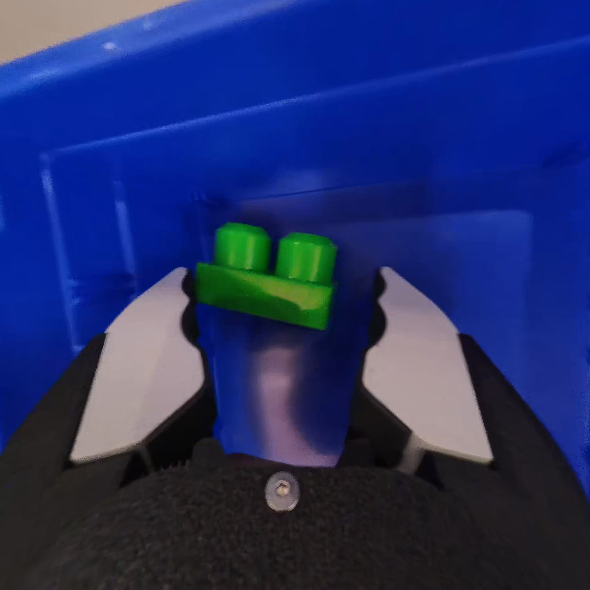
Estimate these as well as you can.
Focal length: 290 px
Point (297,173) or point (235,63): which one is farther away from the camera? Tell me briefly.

Point (297,173), by depth.

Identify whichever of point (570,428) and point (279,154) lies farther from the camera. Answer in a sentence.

Point (570,428) is the more distant one.

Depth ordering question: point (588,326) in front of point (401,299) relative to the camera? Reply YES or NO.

NO

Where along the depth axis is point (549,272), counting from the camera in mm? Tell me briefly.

About 131 millimeters from the camera.

